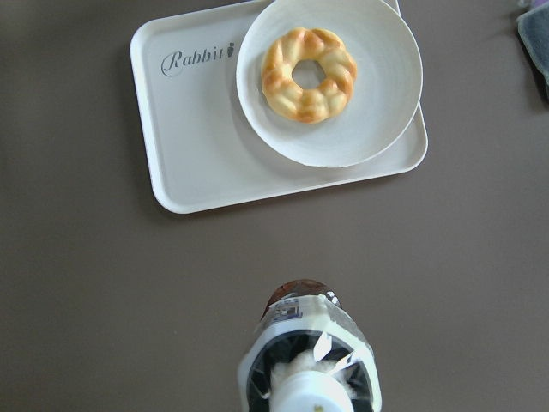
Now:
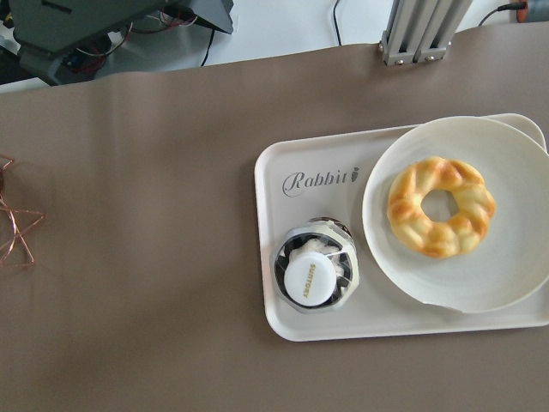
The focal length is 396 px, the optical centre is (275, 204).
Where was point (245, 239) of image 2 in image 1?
[127, 123]
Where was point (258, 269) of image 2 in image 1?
[143, 151]
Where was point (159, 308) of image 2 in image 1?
[44, 200]
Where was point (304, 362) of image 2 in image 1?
[194, 233]
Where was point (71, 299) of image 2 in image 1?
out of view
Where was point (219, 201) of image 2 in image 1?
[97, 87]
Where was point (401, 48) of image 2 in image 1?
out of view
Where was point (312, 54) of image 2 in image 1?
out of view
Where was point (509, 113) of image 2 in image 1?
out of view
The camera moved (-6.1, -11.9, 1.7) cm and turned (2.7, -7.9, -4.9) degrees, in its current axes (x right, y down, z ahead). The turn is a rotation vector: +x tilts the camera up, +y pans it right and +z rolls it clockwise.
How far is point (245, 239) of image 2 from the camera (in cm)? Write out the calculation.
In image 1: (127, 123)
Lens distortion: small
Without the rotation = (127, 123) rotated by (-2.7, 7.9, 4.9) degrees = (194, 136)
Shift in y = 136 − 239 = -103 px
Pixels from centre = 136 − 204 = -68 px
Depth = (focal length × move down − pixels from centre × move ahead) / shift = (396 × (-11.9) − (-68) × 1.7) / (-103) = (-4712.4 − (-115.6)) / (-103) = -4596.8 / (-103) = 44.6 cm
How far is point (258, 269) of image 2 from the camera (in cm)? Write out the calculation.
In image 1: (143, 151)
Lens distortion: small
Without the rotation = (143, 151) rotated by (-2.7, 7.9, 4.9) degrees = (206, 163)
Shift in y = 163 − 269 = -106 px
Pixels from centre = 163 − 204 = -41 px
Depth = (focal length × move down − pixels from centre × move ahead) / shift = (396 × (-11.9) − (-41) × 1.7) / (-106) = (-4712.4 − (-69.7)) / (-106) = -4642.7 / (-106) = 43.8 cm
